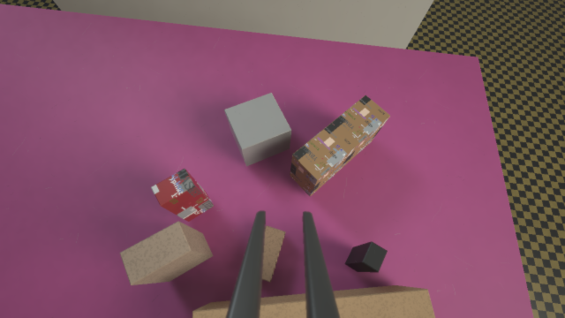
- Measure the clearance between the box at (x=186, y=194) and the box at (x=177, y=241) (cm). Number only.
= 2.2
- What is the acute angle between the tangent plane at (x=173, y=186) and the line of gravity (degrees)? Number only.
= 90
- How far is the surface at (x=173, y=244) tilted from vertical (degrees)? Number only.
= 90
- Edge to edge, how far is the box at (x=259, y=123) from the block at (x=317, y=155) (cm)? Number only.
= 2.9
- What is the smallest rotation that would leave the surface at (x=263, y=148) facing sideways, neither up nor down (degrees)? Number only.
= 0
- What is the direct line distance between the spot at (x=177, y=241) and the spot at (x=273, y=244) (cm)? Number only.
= 10.8
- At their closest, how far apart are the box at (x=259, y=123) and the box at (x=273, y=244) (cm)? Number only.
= 8.7
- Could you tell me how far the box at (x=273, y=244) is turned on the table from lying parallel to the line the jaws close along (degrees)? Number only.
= 73
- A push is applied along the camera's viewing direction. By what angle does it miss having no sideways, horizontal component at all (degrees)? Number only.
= 23
